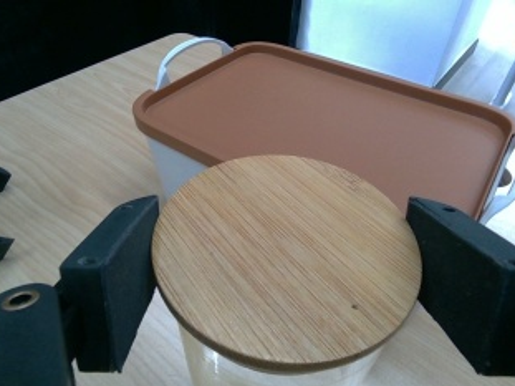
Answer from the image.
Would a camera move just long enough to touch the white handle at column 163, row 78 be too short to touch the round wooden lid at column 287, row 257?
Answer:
no
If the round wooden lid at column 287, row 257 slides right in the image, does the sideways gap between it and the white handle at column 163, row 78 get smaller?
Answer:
no
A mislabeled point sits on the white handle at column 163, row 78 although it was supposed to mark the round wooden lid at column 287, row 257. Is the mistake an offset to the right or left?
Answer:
left
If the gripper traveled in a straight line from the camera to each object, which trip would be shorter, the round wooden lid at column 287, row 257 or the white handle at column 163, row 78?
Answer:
the round wooden lid
